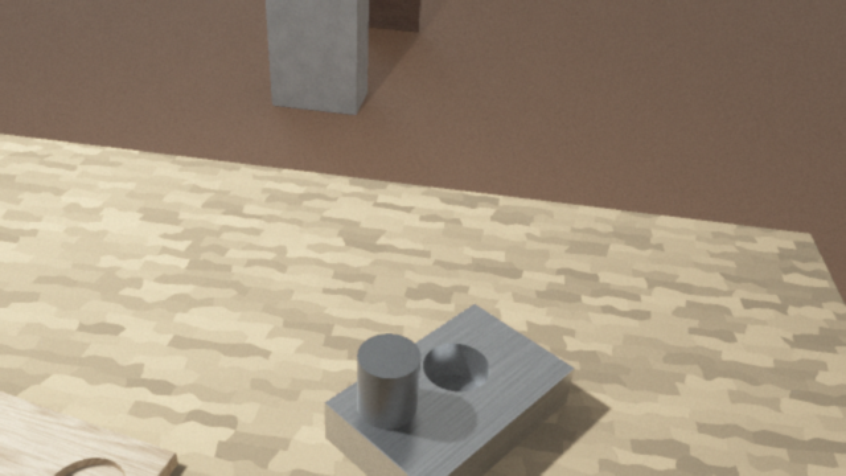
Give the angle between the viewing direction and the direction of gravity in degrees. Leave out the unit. 55
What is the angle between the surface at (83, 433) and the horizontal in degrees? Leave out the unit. 0
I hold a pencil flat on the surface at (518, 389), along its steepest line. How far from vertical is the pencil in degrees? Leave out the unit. 90
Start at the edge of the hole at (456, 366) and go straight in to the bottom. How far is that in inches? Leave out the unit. 1
